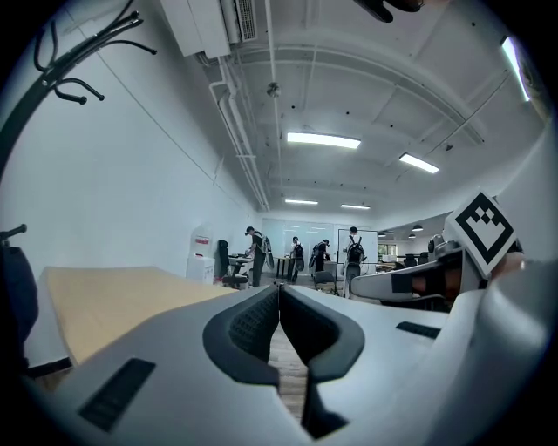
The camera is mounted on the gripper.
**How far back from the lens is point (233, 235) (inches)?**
The camera sees point (233, 235) at a depth of 144.7 in.

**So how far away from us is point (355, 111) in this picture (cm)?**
The z-distance from the camera to point (355, 111) is 214.8 cm.

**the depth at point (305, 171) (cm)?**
Relative to the camera, point (305, 171) sits at a depth of 468.6 cm.

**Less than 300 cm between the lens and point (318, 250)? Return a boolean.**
false

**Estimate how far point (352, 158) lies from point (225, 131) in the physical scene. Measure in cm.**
Taking depth into account, point (225, 131) and point (352, 158) are 371.6 cm apart.

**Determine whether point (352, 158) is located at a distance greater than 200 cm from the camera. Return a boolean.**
true

